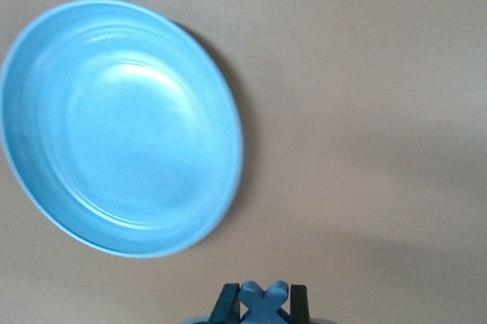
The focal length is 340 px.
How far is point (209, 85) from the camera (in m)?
0.26
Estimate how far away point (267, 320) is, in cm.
15.1
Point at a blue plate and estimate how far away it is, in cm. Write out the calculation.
Pixel: (122, 139)
Edge pixels: (121, 2), (121, 254)
Apparent size = 254 - 2 = 252 px
Physical size: about 19.6 cm
Distance = focal length * physical size / apparent size = 340 * 19.6 / 252 = 26.4 cm
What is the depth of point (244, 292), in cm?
15.0
